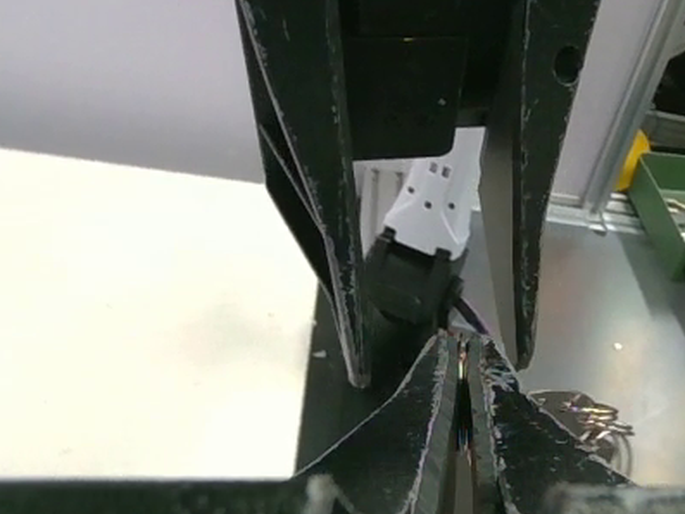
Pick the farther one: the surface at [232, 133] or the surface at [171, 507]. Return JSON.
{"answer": "surface at [232, 133]"}
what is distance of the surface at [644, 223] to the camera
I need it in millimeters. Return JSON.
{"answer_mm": 905}
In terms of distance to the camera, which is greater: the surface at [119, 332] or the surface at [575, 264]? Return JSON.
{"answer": "surface at [575, 264]"}
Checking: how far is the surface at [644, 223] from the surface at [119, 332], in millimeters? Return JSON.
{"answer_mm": 620}
